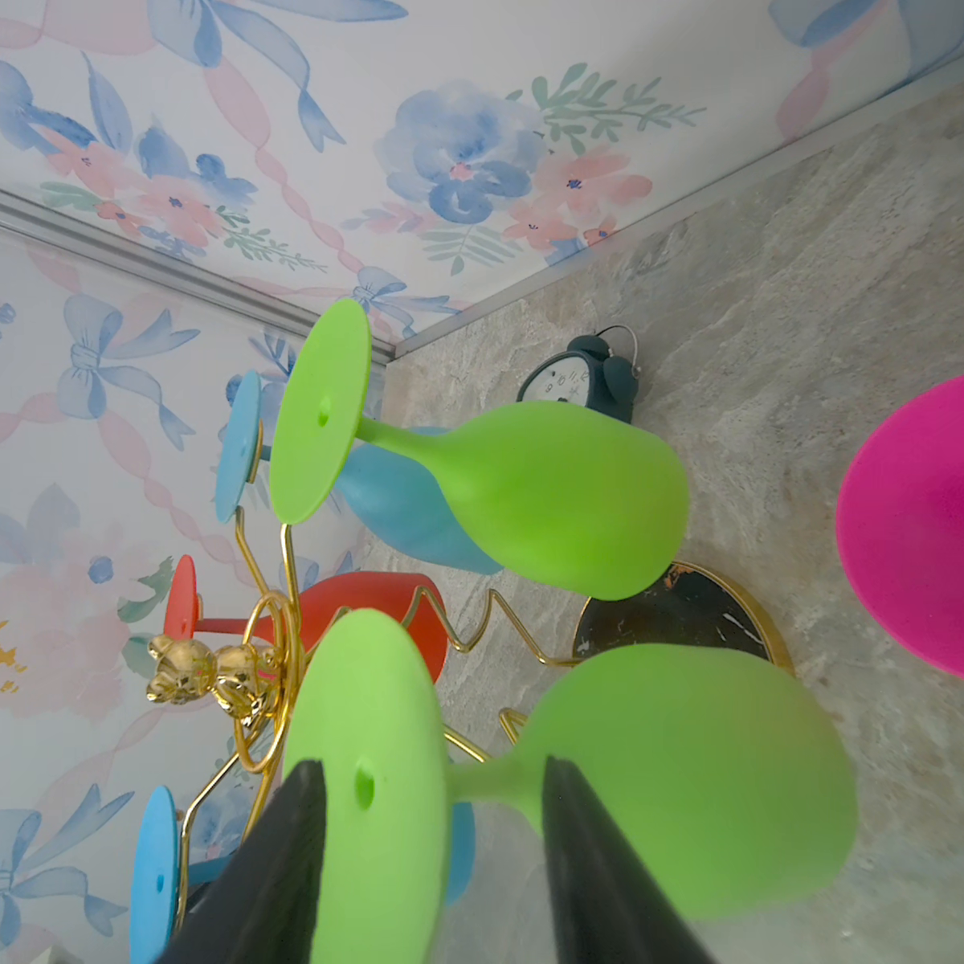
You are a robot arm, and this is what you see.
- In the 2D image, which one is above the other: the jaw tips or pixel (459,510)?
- In the 2D image, pixel (459,510) is above the jaw tips.
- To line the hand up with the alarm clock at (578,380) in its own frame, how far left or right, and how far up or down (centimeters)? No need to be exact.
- Move 12 cm right and 4 cm down.
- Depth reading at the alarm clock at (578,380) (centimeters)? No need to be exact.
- Its depth is about 44 cm.
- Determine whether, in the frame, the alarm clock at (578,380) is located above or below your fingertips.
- The alarm clock at (578,380) appears above the fingertips in the frame.
